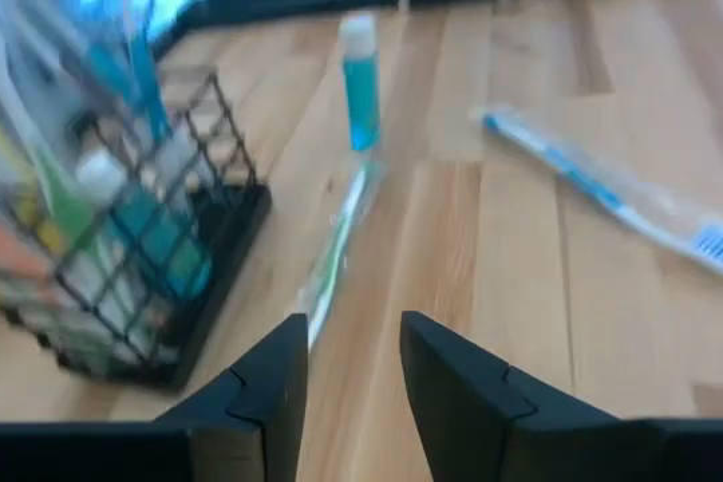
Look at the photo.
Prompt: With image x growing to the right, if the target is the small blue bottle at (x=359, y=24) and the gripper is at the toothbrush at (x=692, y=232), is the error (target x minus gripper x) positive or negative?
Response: negative

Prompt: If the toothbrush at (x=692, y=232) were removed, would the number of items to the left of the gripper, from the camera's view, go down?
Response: no

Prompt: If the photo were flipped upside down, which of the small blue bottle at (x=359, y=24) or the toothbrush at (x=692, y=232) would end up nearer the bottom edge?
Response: the small blue bottle

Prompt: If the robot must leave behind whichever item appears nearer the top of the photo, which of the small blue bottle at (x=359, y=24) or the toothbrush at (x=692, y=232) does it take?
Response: the toothbrush

